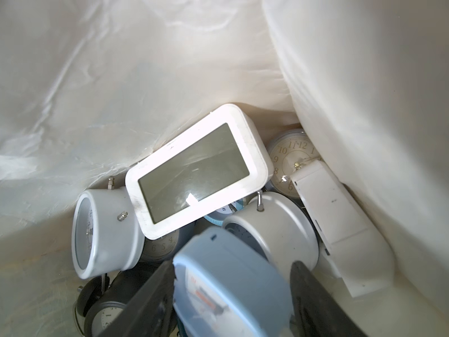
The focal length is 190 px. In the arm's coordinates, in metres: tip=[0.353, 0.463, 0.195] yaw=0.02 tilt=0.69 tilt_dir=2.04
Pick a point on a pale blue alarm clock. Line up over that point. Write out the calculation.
Pale blue alarm clock: pixel (231, 292)
Going straight down, the gripper lands at: (242, 263)
Gap right in the image ≈ -0.001 m
Gap up in the image ≈ -0.009 m
Image right, in the arm's axes = (cos(yaw), sin(yaw)) = (cos(0.02), sin(0.02)) = (1.000, 0.020)
Image up, in the arm's axes = (-sin(yaw), cos(yaw)) = (-0.020, 1.000)
Move = gap right × image right + gap up × image up = -0.001 × (1.000, 0.020) + (-0.009) × (-0.020, 1.000) = (-0.001, -0.009) m
Target = tip + move = (0.353, 0.463) + (-0.001, -0.009) = (0.352, 0.454) m
Distance to move = √((-0.001)² + (-0.009)²) = 0.009 m
Lined up already (within 0.02 m)? 0.009 < 0.02, so yes
